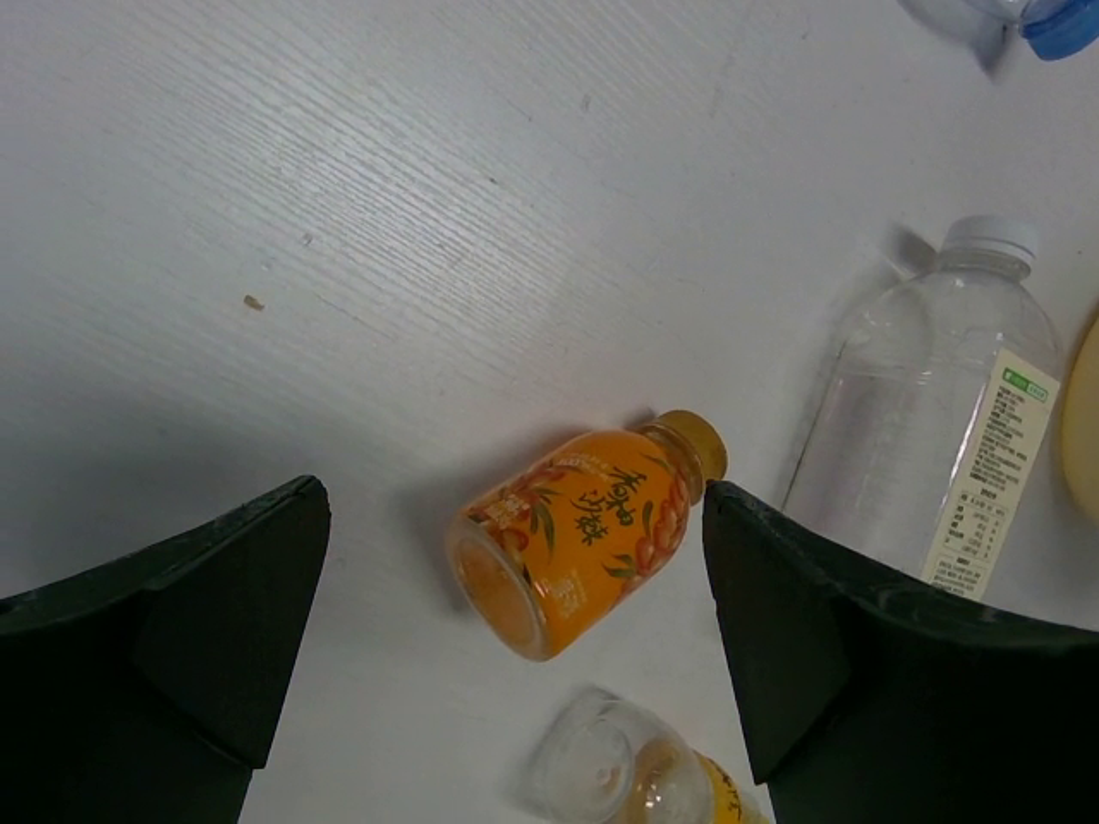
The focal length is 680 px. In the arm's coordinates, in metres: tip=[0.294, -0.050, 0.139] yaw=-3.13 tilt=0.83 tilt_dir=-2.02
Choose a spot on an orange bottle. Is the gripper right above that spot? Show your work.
Orange bottle: at (546, 550)
Going straight down, the gripper lands at: (380, 414)
Error right in the picture ≈ 0.039 m
Error up in the picture ≈ -0.039 m
Picture right, in the arm's axes = (cos(yaw), sin(yaw)) = (cos(-3.13), sin(-3.13)) = (-1.000, -0.012)
Picture up, in the arm's axes = (-sin(yaw), cos(yaw)) = (0.012, -1.000)
Move = error right × picture right + error up × picture up = 0.039 × (-1.000, -0.012) + (-0.039) × (0.012, -1.000) = (-0.039, 0.039) m
Goal = tip + move = (0.294, -0.050) + (-0.039, 0.039) = (0.255, -0.011) m
Distance to move = √((-0.039)² + 0.039²) = 0.055 m
Lined up (within 0.02 m)? 0.055 ≥ 0.02, so no
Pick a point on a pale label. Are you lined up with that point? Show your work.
Pale label: at (1017, 404)
Going straight down, the gripper lands at: (380, 414)
Error right in the picture ≈ 0.260 m
Error up in the picture ≈ 0.000 m
Picture right, in the arm's axes = (cos(yaw), sin(yaw)) = (cos(-3.13), sin(-3.13)) = (-1.000, -0.012)
Picture up, in the arm's axes = (-sin(yaw), cos(yaw)) = (0.012, -1.000)
Move = error right × picture right + error up × picture up = 0.260 × (-1.000, -0.012) + 0.000 × (0.012, -1.000) = (-0.260, -0.003) m
Goal = tip + move = (0.294, -0.050) + (-0.260, -0.003) = (0.034, -0.053) m
Distance to move = √((-0.260)² + (-0.003)²) = 0.260 m
Lined up (within 0.02 m)? 0.260 ≥ 0.02, so no
